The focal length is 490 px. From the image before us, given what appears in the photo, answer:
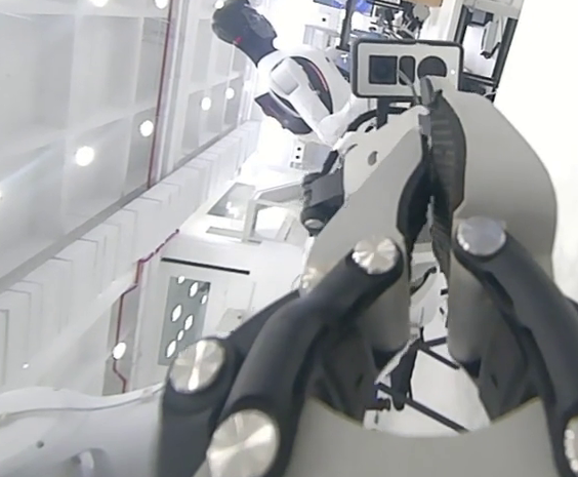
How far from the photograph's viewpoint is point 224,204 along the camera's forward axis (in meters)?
6.454

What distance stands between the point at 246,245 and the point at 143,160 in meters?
1.559

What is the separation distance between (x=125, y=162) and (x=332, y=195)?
5853 mm

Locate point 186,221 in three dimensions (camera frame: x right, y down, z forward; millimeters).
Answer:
(-1137, -297, 6438)

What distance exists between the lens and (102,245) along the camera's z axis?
5.572 meters

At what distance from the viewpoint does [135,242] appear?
5914mm

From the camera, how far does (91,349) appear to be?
20.108ft

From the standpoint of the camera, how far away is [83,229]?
18.628ft

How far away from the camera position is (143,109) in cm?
585.8

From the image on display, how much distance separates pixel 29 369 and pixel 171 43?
346.7 cm

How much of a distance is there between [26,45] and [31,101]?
18.63 inches

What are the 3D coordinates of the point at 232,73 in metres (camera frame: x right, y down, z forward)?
(-0.672, -2.137, 6.097)

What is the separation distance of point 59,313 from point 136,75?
96.16 inches

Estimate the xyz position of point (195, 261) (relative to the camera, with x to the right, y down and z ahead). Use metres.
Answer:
(-0.982, 0.183, 6.308)

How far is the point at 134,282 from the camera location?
6.307m

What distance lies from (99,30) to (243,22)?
3716 millimetres

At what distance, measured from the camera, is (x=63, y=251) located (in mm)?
5336

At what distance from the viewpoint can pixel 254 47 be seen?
1842 millimetres
